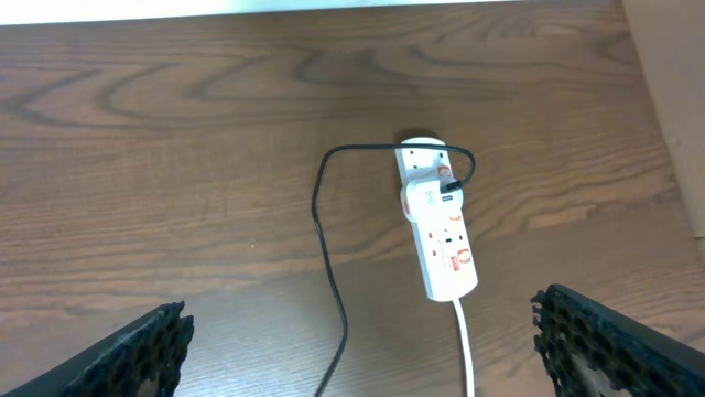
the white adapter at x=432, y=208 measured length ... 19.2 centimetres
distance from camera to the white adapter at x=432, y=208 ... 41.7 centimetres
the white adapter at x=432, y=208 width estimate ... 6.7 centimetres
